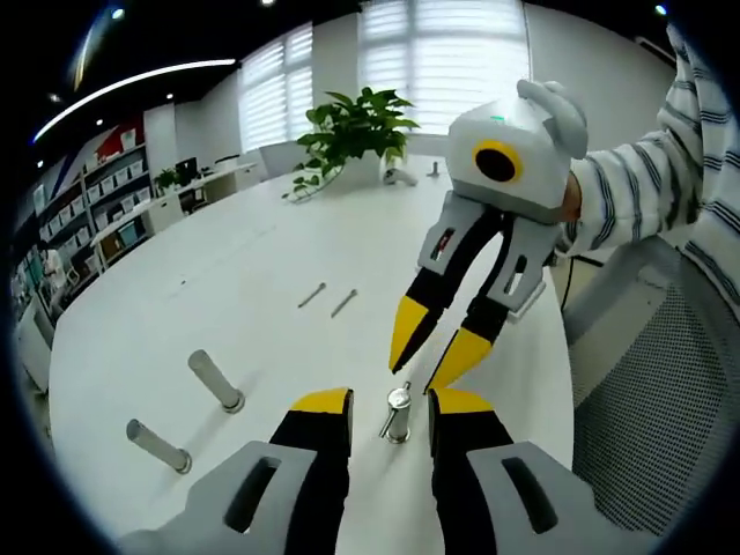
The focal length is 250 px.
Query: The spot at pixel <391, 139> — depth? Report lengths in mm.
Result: 746
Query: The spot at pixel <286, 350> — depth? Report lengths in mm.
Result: 232
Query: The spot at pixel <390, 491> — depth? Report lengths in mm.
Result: 125
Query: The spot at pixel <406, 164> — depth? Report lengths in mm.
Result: 1251
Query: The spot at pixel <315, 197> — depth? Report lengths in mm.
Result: 711
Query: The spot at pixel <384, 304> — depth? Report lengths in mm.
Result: 292
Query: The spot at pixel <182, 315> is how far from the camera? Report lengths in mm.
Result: 266
